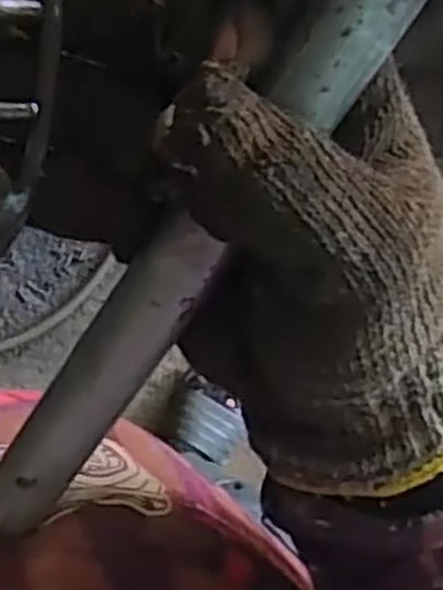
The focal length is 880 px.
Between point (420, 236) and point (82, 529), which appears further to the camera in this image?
point (82, 529)

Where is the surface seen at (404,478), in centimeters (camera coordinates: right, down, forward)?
(5.2, 5.3, 25.0)

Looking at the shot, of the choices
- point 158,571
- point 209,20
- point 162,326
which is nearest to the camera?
point 209,20

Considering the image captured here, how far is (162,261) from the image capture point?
234mm

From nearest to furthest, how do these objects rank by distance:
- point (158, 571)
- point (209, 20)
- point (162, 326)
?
point (209, 20), point (162, 326), point (158, 571)

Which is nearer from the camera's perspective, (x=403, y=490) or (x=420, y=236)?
(x=420, y=236)

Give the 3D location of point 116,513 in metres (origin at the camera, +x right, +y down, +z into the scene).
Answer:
(-0.036, 0.075, 0.303)

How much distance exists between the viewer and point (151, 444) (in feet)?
1.232

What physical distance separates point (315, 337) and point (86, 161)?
0.241 feet

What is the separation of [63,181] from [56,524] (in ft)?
0.401

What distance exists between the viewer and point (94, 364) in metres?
0.254

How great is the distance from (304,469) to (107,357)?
0.223 feet

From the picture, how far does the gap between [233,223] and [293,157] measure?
20mm

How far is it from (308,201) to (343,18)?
0.041 metres

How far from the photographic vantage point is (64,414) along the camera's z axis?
10.41 inches

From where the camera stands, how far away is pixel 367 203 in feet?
0.672

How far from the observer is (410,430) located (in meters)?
0.249

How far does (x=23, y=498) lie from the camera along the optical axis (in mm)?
276

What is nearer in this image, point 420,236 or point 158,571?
point 420,236

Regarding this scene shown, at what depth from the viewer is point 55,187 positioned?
22.9 cm

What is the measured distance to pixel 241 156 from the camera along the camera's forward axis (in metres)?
0.194

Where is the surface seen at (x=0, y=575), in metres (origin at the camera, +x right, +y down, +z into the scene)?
(-0.067, 0.085, 0.268)

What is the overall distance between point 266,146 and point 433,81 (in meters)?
1.315
